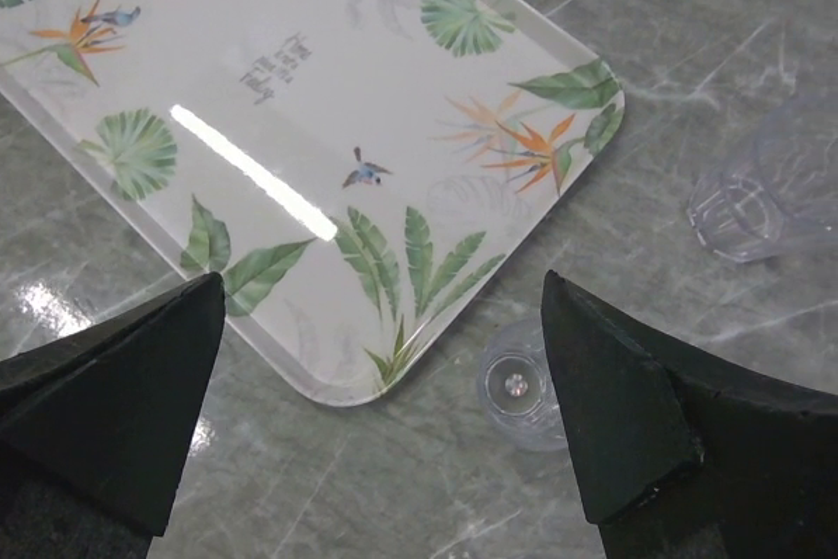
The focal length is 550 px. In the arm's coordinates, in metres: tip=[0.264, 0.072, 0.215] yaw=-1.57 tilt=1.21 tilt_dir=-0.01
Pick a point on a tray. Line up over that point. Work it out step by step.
Tray: pixel (221, 40)
Going straight down, the gripper lands at: (391, 356)
Offset right in the picture: about -0.128 m
Offset up in the picture: about 0.226 m
Picture right, in the arm's axes = (cos(yaw), sin(yaw)) = (cos(-1.57), sin(-1.57)) = (0.001, -1.000)
Picture up, in the arm's axes = (-sin(yaw), cos(yaw)) = (1.000, 0.001)
Move = offset right * picture right + offset up * picture up = -0.128 * (0.001, -1.000) + 0.226 * (1.000, 0.001) = (0.226, 0.128) m
Target = tip + move = (0.264, 0.072) + (0.226, 0.128) = (0.490, 0.200) m
Distance to move = sqrt(0.226^2 + 0.128^2) = 0.260 m
Lined up to begin with (within 0.02 m)? 0.260 >= 0.02, so no
